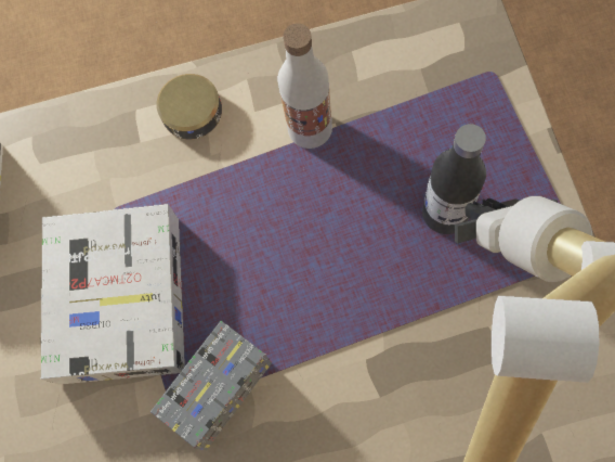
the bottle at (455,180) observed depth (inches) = 33.3
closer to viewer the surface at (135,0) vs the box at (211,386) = box at (211,386)
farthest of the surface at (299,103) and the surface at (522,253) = surface at (299,103)
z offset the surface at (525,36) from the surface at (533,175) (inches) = 29.6
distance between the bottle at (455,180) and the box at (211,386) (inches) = 14.1
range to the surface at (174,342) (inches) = 36.4
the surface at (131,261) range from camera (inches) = 37.4
